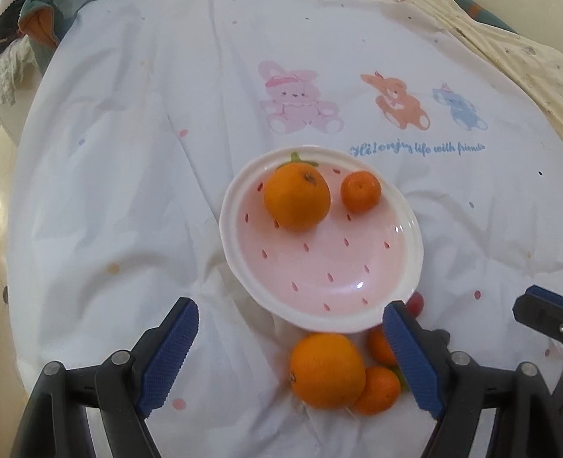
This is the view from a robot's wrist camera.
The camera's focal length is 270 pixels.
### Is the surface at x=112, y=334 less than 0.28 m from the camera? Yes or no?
Yes.

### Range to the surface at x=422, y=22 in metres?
That's 0.544 m.

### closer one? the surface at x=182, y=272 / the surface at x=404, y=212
That would be the surface at x=182, y=272.

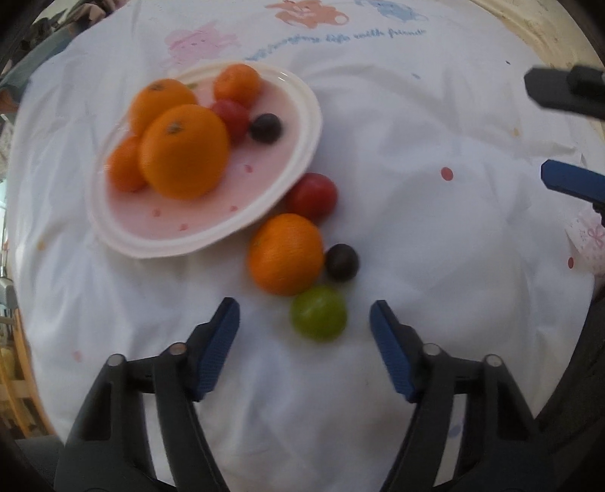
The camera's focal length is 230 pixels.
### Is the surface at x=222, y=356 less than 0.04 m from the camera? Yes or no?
No.

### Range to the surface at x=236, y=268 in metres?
That's 0.135 m.

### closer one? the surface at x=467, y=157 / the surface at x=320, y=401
That would be the surface at x=320, y=401.

